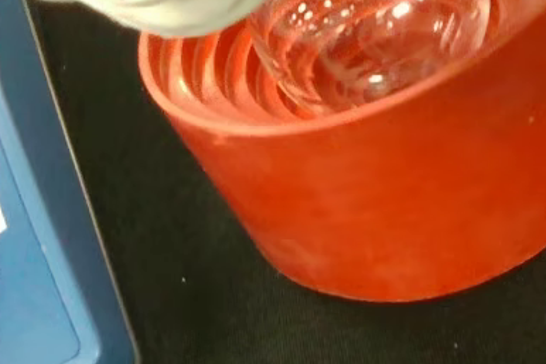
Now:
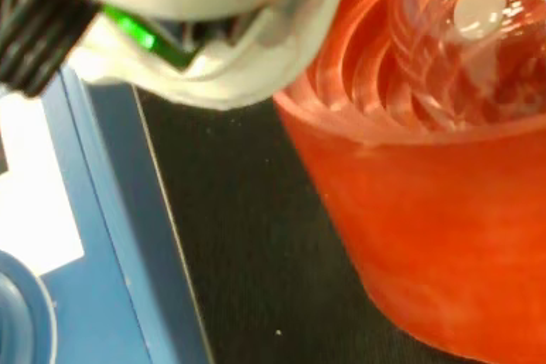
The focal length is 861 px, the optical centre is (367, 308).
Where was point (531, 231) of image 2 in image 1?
[353, 197]
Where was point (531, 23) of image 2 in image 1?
[357, 23]
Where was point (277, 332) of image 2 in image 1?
[182, 279]
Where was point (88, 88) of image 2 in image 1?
[2, 83]
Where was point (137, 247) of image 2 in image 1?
[51, 218]
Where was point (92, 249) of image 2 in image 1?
[12, 222]
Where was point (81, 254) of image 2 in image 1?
[4, 227]
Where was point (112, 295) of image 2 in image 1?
[33, 259]
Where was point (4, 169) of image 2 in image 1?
out of view
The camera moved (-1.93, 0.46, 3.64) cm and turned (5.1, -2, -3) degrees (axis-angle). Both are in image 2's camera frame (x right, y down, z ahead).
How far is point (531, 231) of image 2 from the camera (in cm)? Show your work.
Match in image 1: (353, 197)
Lens distortion: small
Without the rotation = (353, 197) rotated by (-5.1, 2, 3) degrees = (387, 274)
Disparity in x = 387 - 531 = -144 px
Pixels from centre = 387 - 367 = 20 px
Depth = (focal length × move right - pixels from centre × move ahead) / disparity = (861 × (-1.93) - 20 × 3.64) / (-144) = (-1661.73 - 72.8) / (-144) = -1734.53 / (-144) = 12.0 cm
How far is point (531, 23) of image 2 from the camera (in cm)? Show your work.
Match in image 1: (357, 23)
Lens distortion: small
Without the rotation = (357, 23) rotated by (-5.1, 2, 3) degrees = (400, 106)
Disparity in x = 400 - 531 = -131 px
Pixels from centre = 400 - 367 = 33 px
Depth = (focal length × move right - pixels from centre × move ahead) / disparity = (861 × (-1.93) - 33 × 3.64) / (-131) = (-1661.73 - 120.12) / (-131) = -1781.85 / (-131) = 13.6 cm
